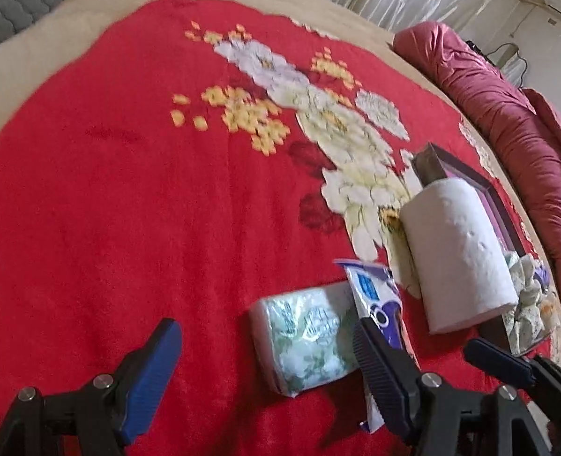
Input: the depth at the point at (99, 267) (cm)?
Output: 14 centimeters.
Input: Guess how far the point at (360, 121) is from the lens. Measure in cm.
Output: I'd estimate 38 centimeters.
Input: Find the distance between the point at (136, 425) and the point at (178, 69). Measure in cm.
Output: Roughly 33 centimeters.
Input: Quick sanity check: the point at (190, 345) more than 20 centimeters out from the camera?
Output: no
